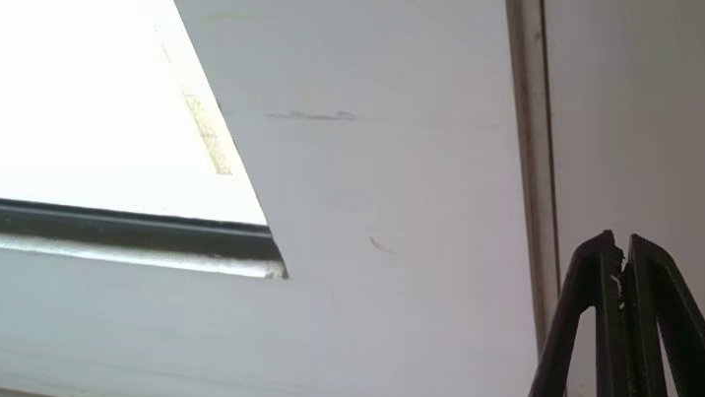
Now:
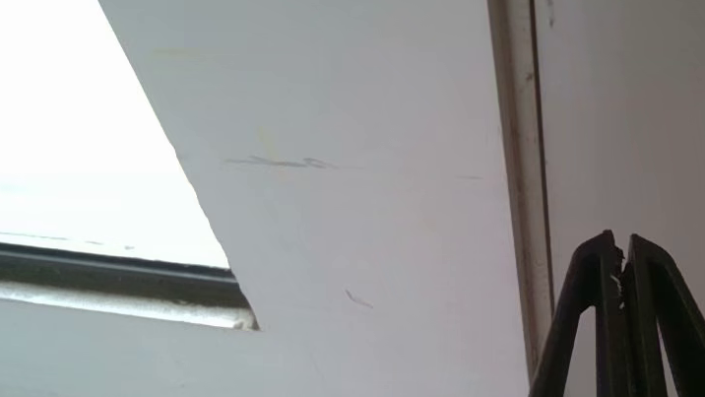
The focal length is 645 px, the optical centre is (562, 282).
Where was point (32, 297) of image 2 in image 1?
[78, 253]
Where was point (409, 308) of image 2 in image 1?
[426, 254]
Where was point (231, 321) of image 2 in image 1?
[263, 272]
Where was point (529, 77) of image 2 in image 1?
[537, 36]
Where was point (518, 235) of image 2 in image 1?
[526, 183]
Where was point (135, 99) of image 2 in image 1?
[181, 63]
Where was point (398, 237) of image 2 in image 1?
[418, 186]
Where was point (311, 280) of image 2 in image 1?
[338, 229]
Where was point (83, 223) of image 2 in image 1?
[126, 182]
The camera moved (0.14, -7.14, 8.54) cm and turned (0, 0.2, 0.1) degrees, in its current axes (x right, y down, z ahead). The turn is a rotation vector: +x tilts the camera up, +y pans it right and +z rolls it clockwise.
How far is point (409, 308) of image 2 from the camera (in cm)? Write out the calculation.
In image 1: (426, 254)
Lens distortion: small
Without the rotation = (426, 254) rotated by (0, -0.2, -0.1) degrees = (424, 254)
Parallax in y = 254 − 308 = -54 px
Pixels from centre = 254 − 282 = -28 px
Depth = (focal length × move down − pixels from centre × move ahead) ÷ parallax = (645 × (-7.14) − (-28) × 8.54) ÷ (-54) = (-4605.3 − (-239.12)) ÷ (-54) = -4366.18 ÷ (-54) = 80.9 cm
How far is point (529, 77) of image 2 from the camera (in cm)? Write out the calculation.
In image 1: (537, 36)
Lens distortion: small
Without the rotation = (537, 36) rotated by (0, -0.2, -0.1) degrees = (534, 36)
Parallax in y = 36 − 77 = -41 px
Pixels from centre = 36 − 282 = -246 px
Depth = (focal length × move down − pixels from centre × move ahead) ÷ parallax = (645 × (-7.14) − (-246) × 8.54) ÷ (-41) = (-4605.3 − (-2100.84)) ÷ (-41) = -2504.46 ÷ (-41) = 61.1 cm
